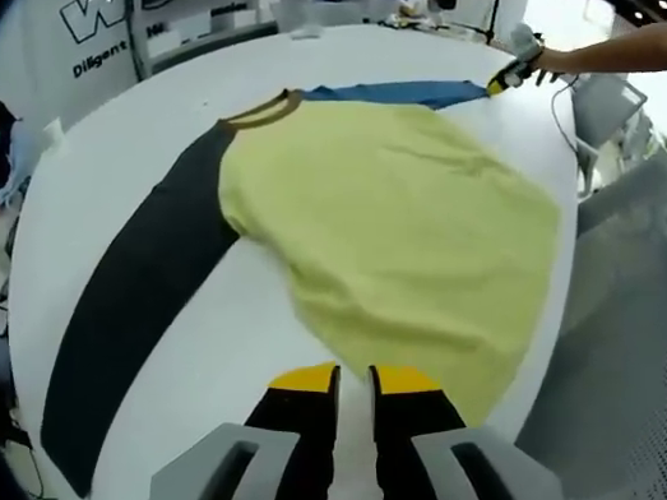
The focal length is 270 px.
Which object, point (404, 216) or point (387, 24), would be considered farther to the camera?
point (387, 24)

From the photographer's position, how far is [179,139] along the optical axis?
1.066 ft

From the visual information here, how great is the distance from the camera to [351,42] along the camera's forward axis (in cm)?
72.3

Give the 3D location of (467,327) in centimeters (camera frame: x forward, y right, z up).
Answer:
(16.7, 9.2, -5.5)

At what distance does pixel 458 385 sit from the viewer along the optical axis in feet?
0.473

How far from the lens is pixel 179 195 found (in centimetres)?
24.5

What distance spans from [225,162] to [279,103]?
0.516 feet

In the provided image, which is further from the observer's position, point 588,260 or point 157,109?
point 157,109

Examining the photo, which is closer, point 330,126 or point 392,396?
point 392,396

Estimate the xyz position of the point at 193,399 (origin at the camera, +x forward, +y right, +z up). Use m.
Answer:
(0.140, -0.094, -0.097)

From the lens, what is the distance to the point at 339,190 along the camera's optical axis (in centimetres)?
24.7

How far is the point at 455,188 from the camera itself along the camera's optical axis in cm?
25.5

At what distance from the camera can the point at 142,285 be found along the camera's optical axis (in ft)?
0.610

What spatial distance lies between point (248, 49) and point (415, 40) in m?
0.691

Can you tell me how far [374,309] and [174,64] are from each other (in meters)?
2.658

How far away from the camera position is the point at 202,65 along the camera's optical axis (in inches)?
24.12

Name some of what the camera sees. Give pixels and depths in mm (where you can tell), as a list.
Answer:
- royal blue sleeve (395,93): 402 mm
- round white table (114,154)
- mustard-brown collar band (263,110)

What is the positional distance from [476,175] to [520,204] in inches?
2.45
